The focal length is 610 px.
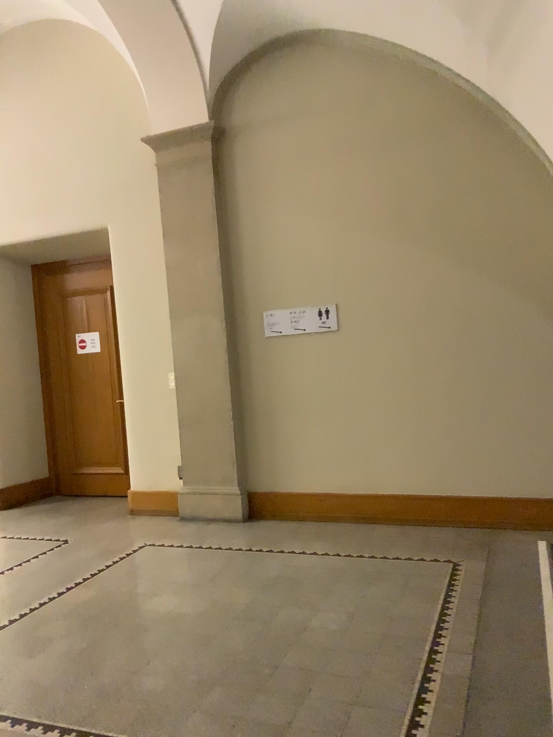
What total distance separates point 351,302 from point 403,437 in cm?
112

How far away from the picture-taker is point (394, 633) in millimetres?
2922

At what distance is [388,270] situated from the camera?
15.4ft

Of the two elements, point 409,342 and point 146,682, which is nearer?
point 146,682

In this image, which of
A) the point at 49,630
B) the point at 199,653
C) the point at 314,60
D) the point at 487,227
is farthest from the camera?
the point at 314,60

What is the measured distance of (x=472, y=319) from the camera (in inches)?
176

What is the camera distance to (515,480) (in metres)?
4.39

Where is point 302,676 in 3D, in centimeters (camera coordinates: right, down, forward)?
(12, 135, 261)

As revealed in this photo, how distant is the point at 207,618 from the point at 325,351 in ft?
7.67

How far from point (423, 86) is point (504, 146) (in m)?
0.76

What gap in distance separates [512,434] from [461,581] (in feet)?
4.42

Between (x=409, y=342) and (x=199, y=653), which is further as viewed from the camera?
(x=409, y=342)

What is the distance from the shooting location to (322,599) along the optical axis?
11.1 ft

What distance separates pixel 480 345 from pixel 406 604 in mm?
2023

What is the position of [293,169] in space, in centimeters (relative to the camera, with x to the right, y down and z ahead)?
(15, -154, 493)

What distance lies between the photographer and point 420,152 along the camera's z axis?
14.9ft

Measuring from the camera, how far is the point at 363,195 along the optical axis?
4723mm

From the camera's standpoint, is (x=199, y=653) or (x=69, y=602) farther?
(x=69, y=602)

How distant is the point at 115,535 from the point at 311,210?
3025mm

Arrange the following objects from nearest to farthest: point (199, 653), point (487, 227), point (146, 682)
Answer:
point (146, 682)
point (199, 653)
point (487, 227)

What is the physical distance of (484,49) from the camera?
11.4ft

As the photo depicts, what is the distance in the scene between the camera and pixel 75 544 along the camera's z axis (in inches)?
185

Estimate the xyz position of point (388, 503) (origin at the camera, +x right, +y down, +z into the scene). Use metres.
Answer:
(0.88, 1.11, 4.73)
